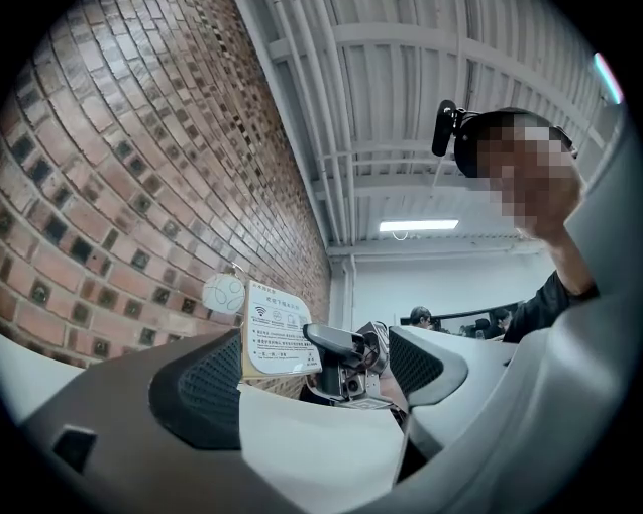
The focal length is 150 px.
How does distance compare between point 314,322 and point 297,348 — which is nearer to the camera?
point 297,348

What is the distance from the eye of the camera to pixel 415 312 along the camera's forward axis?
148.3 centimetres

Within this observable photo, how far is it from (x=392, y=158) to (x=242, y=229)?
2.002 m

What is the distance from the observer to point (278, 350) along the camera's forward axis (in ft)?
0.521

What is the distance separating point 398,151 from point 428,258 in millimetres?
2299

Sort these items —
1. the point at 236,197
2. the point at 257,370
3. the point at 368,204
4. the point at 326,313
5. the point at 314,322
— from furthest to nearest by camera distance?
the point at 326,313
the point at 368,204
the point at 314,322
the point at 236,197
the point at 257,370

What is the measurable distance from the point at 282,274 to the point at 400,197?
7.355 feet

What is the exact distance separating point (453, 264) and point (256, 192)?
4.147 meters

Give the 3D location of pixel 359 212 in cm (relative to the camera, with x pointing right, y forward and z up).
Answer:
(69.8, 266.2, 80.4)

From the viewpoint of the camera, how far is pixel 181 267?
36.5cm

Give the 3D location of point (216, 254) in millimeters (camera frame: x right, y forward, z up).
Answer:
(-397, 509, 5)

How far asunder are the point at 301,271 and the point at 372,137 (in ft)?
5.795

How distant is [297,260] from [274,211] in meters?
0.545

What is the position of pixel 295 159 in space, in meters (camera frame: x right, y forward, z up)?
(-0.245, 1.284, 0.933)

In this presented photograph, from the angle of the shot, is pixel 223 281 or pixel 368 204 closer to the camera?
pixel 223 281

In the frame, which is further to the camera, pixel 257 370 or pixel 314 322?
pixel 314 322

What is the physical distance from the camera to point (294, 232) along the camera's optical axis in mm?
1302

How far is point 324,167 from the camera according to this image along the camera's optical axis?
1.485m

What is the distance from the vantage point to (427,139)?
135.9cm

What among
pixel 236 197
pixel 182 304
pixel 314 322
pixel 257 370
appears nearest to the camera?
pixel 257 370

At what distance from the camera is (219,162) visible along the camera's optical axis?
481 mm

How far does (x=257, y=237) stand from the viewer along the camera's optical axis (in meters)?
0.781

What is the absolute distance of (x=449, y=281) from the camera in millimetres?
2844
